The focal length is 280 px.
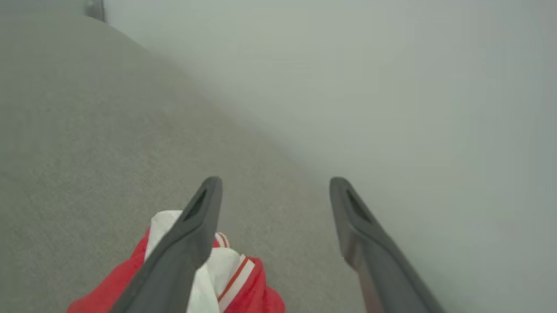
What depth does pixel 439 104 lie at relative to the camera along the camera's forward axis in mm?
449

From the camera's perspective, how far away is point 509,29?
36.8 centimetres

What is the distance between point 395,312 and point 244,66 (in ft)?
2.097

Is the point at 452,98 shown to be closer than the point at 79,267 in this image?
No

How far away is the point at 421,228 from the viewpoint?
1.786 feet

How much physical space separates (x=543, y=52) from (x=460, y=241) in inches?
13.22

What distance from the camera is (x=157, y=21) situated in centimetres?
75.1

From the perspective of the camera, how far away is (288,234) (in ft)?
1.137

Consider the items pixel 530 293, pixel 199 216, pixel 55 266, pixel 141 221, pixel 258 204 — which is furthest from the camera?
pixel 530 293

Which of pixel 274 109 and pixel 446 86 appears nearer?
pixel 446 86

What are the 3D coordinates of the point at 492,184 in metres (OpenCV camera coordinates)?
(0.353, 0.047, 0.446)

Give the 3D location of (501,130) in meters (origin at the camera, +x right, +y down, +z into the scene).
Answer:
(0.339, -0.039, 0.413)

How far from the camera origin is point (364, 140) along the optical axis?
543mm

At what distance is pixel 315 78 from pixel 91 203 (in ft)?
1.435

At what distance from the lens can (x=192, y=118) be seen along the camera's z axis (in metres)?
0.445

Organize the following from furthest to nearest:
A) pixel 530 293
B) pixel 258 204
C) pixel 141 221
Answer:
pixel 530 293
pixel 258 204
pixel 141 221

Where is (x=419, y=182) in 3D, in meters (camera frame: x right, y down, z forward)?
(0.266, 0.048, 0.513)

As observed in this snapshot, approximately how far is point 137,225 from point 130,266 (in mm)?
78

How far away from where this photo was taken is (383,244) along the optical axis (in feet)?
0.245

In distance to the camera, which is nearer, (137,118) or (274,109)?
(137,118)

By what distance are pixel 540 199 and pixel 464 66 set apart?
241 mm

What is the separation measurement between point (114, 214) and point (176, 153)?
11.9 cm

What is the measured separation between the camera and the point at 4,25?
448 millimetres
